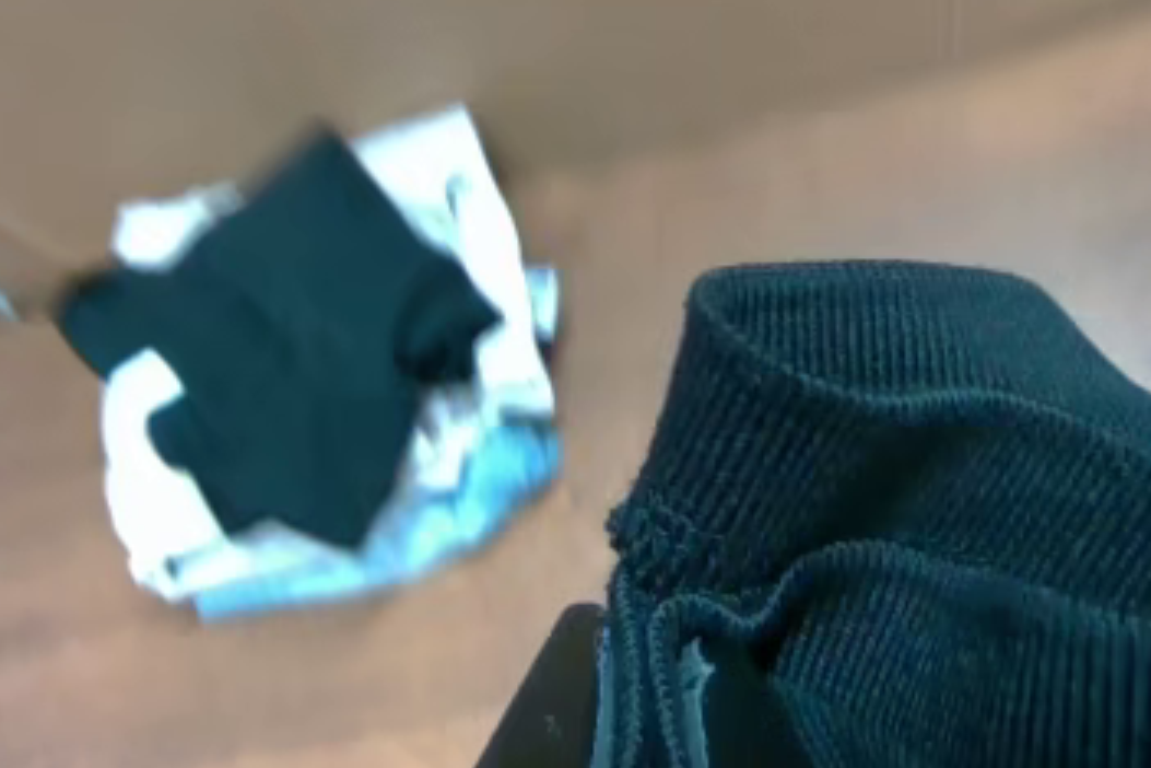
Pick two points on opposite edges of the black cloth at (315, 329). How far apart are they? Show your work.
Physical span ≈ 17.7 cm
Edge pixels: (166, 457), (418, 242)
Span in the image = √((418 - 166)² + (457 - 242)²) = 331 px
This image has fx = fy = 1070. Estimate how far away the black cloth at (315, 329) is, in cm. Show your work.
Depth = focal length × physical span / span in the image = 1070 × 17.7 / 331 = 57.2 cm
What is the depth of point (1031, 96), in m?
0.729
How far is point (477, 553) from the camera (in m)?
0.646
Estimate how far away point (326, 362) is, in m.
0.553
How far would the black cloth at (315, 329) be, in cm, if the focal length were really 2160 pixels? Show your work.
Depth = focal length × physical span / span in the image = 2160 × 17.7 / 331 = 115.5 cm
